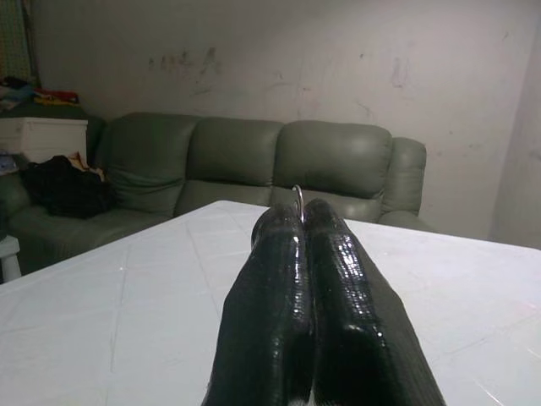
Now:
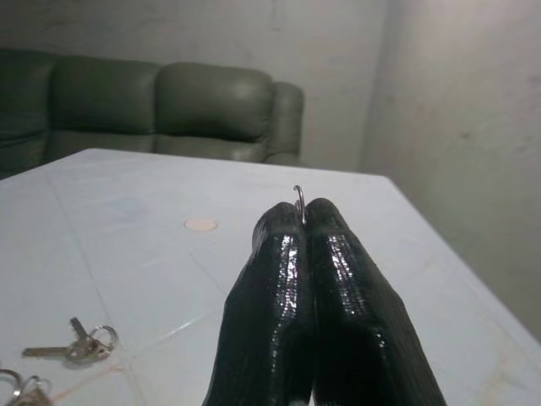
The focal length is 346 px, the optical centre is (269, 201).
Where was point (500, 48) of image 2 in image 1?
out of view
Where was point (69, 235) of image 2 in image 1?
[207, 288]
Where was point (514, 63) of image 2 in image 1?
out of view
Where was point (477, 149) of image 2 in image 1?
out of view
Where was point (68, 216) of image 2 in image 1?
[206, 267]
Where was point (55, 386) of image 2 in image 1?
out of view
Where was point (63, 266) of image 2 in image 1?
[204, 320]
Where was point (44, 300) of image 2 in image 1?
[189, 355]
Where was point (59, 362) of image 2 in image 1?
out of view
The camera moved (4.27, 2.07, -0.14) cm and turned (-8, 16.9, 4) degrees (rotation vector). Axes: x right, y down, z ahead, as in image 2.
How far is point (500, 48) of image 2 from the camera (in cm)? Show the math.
Match in image 1: out of view, so can't triangulate
Estimated depth ≈ 79.5 cm
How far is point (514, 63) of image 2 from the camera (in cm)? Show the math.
Match in image 1: out of view, so can't triangulate
Estimated depth ≈ 76.9 cm
